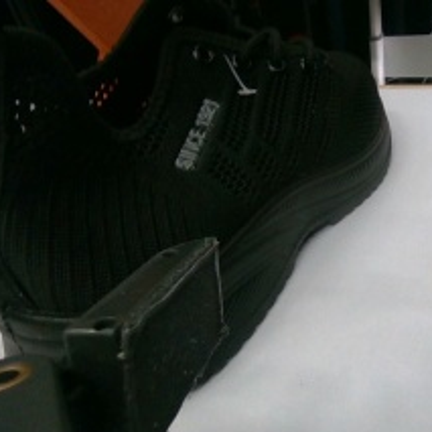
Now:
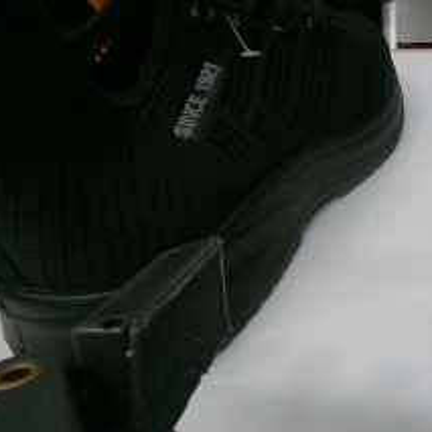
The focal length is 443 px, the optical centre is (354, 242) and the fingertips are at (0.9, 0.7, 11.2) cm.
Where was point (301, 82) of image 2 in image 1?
[294, 117]
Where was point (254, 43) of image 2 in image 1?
[251, 82]
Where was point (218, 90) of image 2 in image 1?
[217, 125]
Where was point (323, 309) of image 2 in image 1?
[316, 332]
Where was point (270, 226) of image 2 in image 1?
[265, 252]
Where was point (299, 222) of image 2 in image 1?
[292, 248]
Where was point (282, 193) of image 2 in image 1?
[277, 221]
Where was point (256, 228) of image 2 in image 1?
[251, 254]
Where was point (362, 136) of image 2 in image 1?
[352, 168]
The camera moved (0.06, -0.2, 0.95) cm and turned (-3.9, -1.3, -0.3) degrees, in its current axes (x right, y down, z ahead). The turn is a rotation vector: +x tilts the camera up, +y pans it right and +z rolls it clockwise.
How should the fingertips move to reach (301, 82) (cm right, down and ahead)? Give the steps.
In image 1: (294, 117)
Lens distortion: small
Corrected for the turn = (294, 117) rotated by (3.9, 1.3, 0.3) degrees = (304, 84)
Shift in x = 304 - 301 = 3 px, too small to triangulate
Depth ≈ 19.9 cm
Right of the camera = (x - centre x) × depth / focal length = (301 - 354) × 19.9 / 443 = -2.4 cm
Down from the camera = (y - centre y) × depth / focal length = (82 - 242) × 19.9 / 443 = -7.2 cm
Offset = (right, down, depth) - fingertips = (-2.4, -7.2, 19.9) - (0.9, 0.7, 11.2) = (-3.3, -7.9, 8.7) cm
Between the fingers? no
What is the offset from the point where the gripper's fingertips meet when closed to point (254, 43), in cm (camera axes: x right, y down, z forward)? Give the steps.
In image 1: (251, 82)
Lens distortion: small
Corrected for the turn = (251, 82) rotated by (3.9, 1.3, 0.3) degrees = (260, 47)
Shift in x = 260 - 254 = 6 px, too small to triangulate
Depth ≈ 19.0 cm
Right of the camera = (x - centre x) × depth / focal length = (254 - 354) × 19.0 / 443 = -4.3 cm
Down from the camera = (y - centre y) × depth / focal length = (43 - 242) × 19.0 / 443 = -8.5 cm
Offset = (right, down, depth) - fingertips = (-4.3, -8.5, 19.0) - (0.9, 0.7, 11.2) = (-5.2, -9.2, 7.8) cm
Between the fingers? no
